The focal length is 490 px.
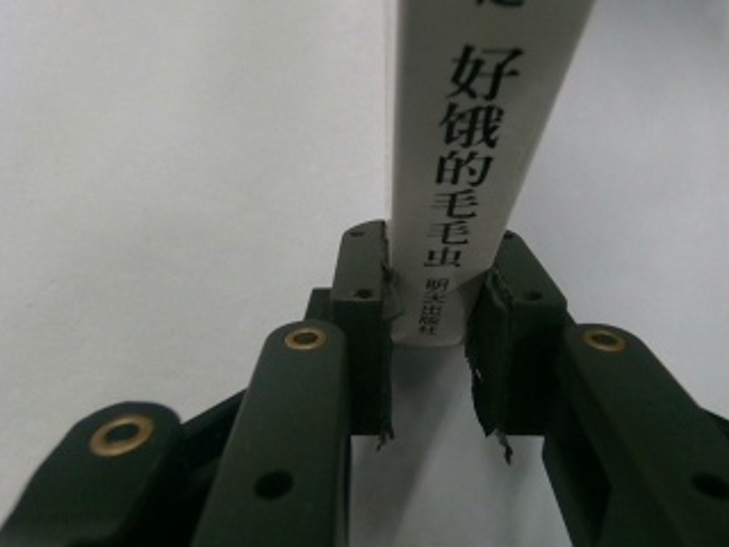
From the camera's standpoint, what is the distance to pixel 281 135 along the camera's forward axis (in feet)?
0.449

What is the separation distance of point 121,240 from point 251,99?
0.177ft

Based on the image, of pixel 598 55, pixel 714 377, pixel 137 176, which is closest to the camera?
pixel 714 377

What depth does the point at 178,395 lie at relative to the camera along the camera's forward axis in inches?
4.09

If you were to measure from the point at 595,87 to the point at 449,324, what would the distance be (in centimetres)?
10.1

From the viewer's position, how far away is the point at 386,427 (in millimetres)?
82

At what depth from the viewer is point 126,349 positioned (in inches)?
4.27

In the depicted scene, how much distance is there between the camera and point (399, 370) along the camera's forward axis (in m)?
0.103

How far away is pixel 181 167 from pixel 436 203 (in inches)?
3.49

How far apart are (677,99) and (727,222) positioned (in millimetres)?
45

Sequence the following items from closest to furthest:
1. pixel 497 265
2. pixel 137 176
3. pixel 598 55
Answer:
pixel 497 265
pixel 137 176
pixel 598 55

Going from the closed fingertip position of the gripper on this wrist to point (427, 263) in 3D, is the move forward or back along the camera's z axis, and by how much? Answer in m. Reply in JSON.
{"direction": "back", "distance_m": 0.034}

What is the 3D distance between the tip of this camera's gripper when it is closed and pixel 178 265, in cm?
6.2

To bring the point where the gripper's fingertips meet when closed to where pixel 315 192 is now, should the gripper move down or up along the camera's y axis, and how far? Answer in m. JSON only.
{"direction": "up", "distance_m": 0.027}

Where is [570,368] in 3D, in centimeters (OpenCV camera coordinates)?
(2.8, 1.3, 6.4)

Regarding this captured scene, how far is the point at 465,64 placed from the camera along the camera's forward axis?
0.160ft

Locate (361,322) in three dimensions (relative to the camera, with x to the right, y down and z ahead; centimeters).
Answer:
(0.0, 0.7, 7.4)

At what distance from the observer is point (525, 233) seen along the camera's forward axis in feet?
0.399

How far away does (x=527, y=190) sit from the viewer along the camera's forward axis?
128mm

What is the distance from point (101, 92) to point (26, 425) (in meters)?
0.093

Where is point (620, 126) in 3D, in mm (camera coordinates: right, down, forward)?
(75, -43, 138)

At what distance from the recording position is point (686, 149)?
13.4 cm

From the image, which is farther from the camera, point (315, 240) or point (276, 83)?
point (276, 83)

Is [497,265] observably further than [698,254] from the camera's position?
No

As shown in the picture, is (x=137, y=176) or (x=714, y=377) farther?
(x=137, y=176)

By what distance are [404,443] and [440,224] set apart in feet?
0.166

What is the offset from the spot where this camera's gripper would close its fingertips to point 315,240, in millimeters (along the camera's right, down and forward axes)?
(-29, -14, 9)
